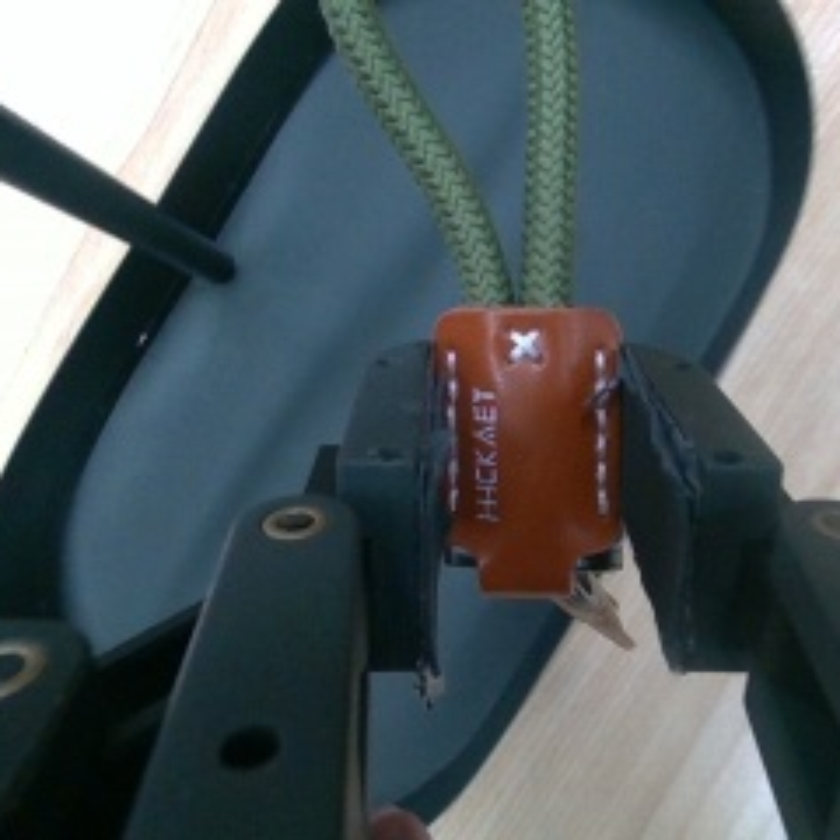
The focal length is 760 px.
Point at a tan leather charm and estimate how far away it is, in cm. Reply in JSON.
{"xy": [523, 358], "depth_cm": 9.9}
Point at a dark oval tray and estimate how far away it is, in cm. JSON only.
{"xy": [194, 407], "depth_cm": 23.6}
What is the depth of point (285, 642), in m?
0.061
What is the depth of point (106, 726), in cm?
6.4
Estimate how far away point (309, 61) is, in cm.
23.1
